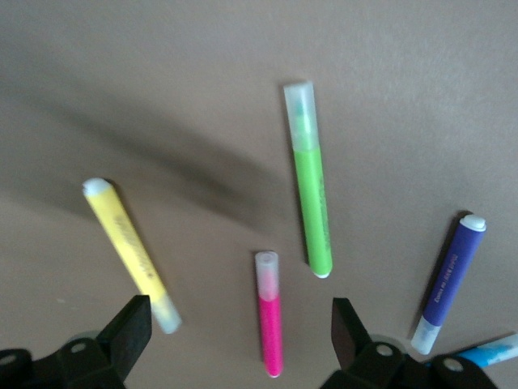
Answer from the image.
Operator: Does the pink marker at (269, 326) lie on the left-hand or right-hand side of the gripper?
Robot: Right.
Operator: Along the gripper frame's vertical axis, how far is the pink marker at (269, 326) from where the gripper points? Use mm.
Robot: Down 45 mm.
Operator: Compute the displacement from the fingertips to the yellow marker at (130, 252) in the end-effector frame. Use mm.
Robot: Left 76 mm, up 22 mm and forward 44 mm.
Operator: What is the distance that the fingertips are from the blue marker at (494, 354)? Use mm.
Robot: 250 mm.
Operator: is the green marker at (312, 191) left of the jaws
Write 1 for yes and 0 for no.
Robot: 0
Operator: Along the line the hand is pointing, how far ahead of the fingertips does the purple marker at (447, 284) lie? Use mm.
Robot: 61 mm.
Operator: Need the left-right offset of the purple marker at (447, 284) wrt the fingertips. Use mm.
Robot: Right 146 mm.
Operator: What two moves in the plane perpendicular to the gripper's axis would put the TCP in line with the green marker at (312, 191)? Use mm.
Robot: Right 40 mm and up 64 mm.
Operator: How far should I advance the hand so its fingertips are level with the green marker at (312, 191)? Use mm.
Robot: 28 mm.
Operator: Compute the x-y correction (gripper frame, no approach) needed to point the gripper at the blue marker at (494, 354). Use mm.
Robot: Right 213 mm and down 83 mm.
